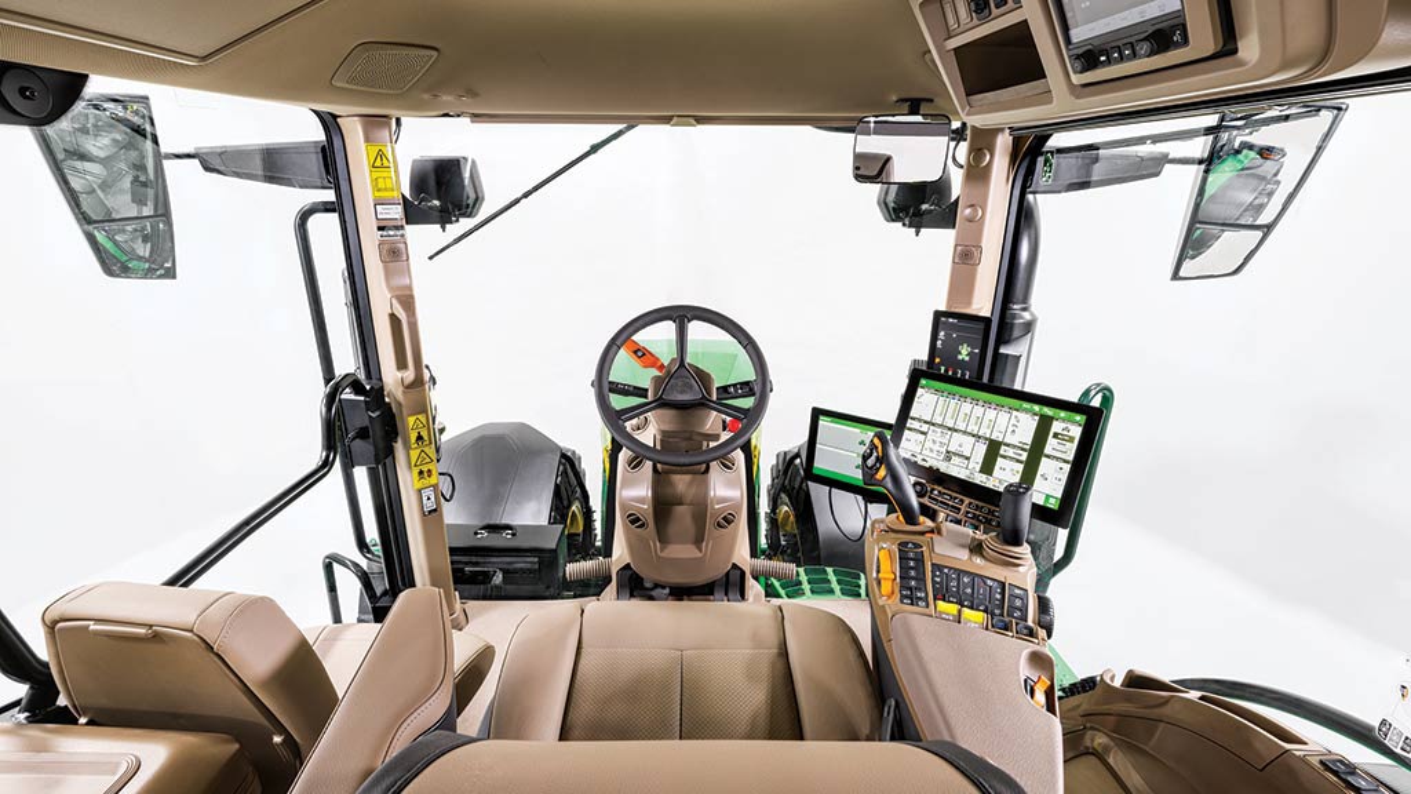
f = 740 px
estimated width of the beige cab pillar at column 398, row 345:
0.10 meters
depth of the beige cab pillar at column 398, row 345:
1.64 meters
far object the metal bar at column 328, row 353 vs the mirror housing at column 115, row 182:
The metal bar
